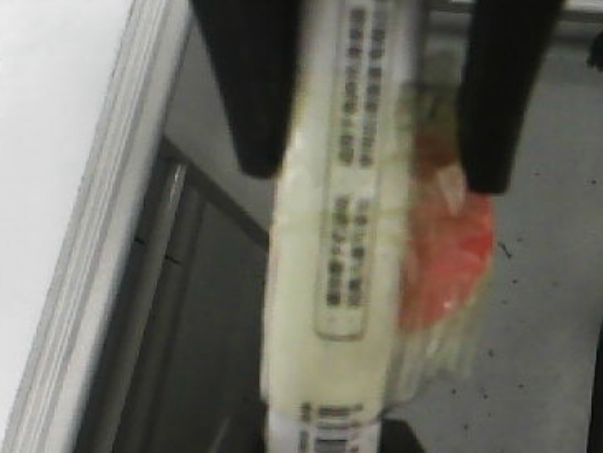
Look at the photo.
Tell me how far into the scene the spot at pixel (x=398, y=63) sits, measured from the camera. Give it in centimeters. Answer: 8.8
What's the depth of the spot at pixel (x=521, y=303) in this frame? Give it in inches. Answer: 40.1
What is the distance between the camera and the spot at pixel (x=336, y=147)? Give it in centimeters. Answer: 9.0
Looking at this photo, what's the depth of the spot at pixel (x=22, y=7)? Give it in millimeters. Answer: 251
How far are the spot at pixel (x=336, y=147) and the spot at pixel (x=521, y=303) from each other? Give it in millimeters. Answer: 973
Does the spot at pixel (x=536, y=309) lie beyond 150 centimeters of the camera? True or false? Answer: false
